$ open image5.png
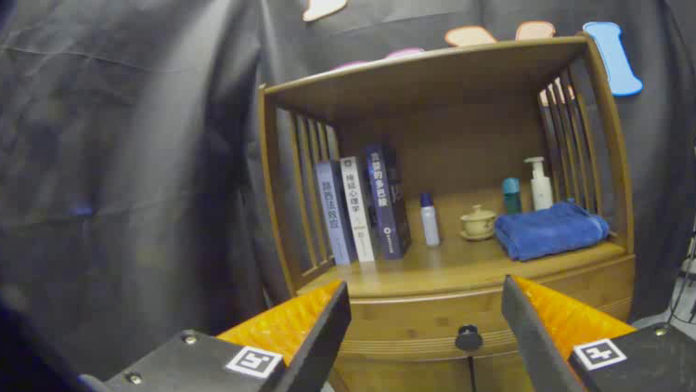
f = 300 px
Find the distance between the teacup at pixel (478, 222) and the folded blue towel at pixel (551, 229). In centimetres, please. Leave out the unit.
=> 20.2
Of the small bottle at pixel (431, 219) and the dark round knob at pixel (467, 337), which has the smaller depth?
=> dark round knob
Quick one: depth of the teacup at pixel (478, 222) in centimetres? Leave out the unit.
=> 59.6
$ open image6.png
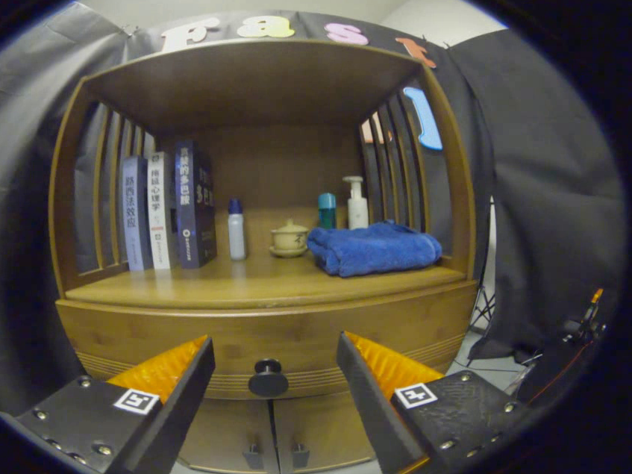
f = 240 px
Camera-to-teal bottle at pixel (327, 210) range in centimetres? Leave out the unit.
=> 49.6
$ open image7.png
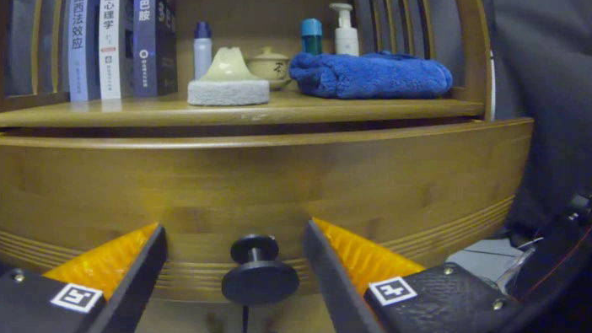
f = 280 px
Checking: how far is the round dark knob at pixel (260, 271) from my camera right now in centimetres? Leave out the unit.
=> 12.5
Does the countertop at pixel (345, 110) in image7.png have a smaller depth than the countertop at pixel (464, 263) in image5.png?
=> Yep.
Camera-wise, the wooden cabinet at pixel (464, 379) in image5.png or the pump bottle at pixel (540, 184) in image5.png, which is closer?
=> wooden cabinet
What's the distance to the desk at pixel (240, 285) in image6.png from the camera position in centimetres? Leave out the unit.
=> 27.7
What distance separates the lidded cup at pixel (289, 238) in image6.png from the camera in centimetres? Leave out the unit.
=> 46.5
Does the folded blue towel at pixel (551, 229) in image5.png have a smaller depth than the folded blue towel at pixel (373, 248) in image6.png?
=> Nope.
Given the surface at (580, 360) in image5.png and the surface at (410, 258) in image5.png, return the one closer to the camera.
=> surface at (580, 360) in image5.png
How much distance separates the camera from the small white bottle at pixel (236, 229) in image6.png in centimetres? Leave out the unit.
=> 46.1
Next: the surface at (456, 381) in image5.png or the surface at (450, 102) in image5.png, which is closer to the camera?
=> surface at (456, 381) in image5.png
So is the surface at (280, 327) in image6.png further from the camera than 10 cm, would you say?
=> Yep.
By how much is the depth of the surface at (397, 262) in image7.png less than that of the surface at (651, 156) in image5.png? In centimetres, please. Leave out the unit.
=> 44.3
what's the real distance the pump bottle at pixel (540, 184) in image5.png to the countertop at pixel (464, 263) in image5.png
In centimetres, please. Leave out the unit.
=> 28.2
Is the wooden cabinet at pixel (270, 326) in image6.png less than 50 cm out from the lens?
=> Yep.
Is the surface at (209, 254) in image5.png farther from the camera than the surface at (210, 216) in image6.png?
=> Yep.
